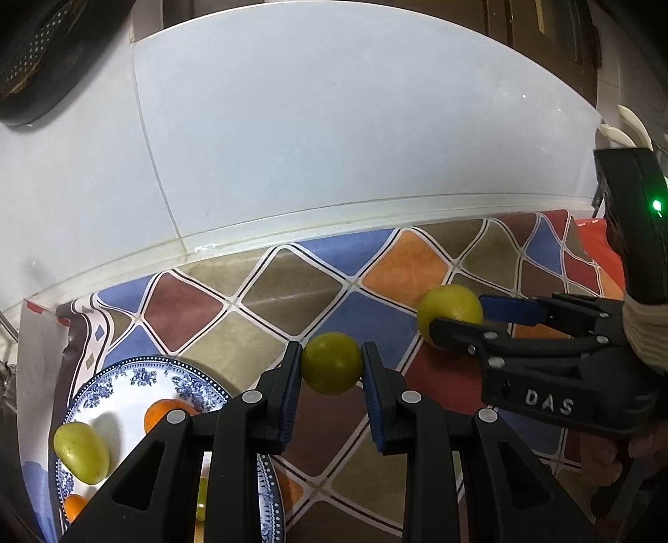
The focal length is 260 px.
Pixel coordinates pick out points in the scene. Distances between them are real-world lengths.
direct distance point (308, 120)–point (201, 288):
6.5in
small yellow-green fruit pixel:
(331, 369)
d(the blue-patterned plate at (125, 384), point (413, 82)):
13.6in
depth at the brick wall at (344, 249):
not in frame
